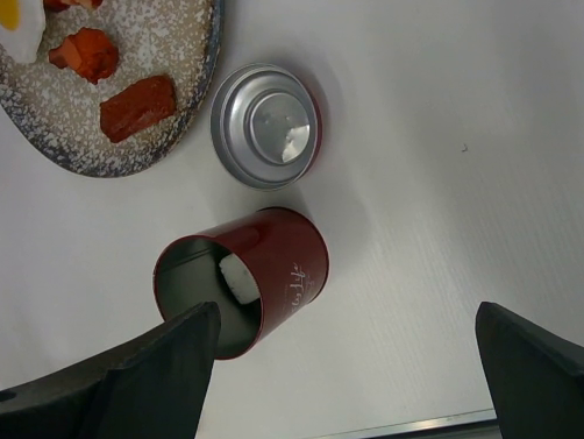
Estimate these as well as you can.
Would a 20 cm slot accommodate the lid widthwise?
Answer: yes
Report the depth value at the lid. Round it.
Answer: approx. 35 cm
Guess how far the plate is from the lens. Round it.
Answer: approx. 35 cm
